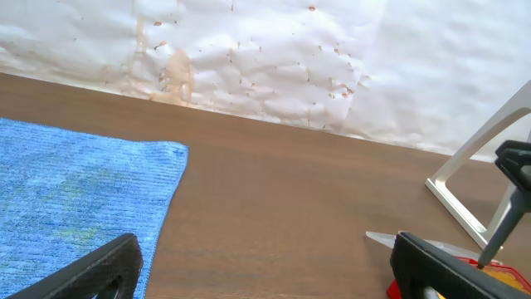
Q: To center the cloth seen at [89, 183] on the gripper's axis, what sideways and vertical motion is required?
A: Left 22.4 cm, down 11.1 cm
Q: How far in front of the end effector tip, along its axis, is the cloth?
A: 19.3 cm
